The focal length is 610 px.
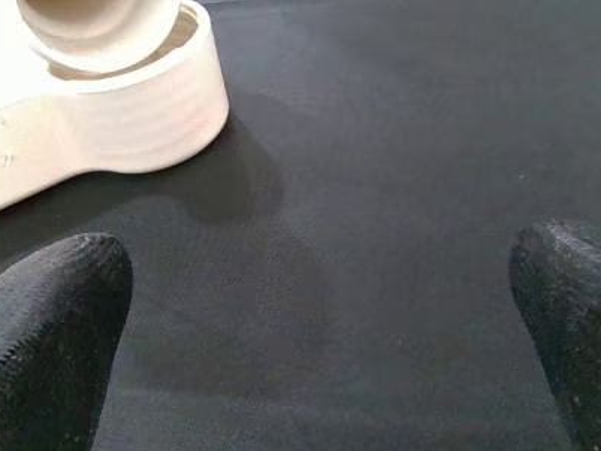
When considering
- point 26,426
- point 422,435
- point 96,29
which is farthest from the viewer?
point 96,29

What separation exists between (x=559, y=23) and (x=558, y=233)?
0.22 metres

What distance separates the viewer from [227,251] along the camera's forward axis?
210mm

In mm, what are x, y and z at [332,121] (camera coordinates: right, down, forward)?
(13, -43, 249)

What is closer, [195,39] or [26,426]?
[26,426]

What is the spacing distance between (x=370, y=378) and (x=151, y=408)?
63 millimetres

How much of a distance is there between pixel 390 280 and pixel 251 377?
52 millimetres

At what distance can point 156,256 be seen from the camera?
0.21 metres

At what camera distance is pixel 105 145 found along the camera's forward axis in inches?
9.07

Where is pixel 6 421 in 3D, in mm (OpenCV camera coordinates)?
(-31, 20, 62)

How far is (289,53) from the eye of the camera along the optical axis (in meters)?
0.29

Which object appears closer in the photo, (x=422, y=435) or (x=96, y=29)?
(x=422, y=435)

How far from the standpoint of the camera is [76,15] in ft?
0.71

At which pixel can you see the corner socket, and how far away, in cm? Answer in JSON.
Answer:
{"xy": [141, 108], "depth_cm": 21.9}

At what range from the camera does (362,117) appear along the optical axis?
24.8 centimetres

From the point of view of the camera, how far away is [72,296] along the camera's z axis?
0.258ft

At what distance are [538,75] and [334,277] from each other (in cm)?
12.9

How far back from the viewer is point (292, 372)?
6.93 inches
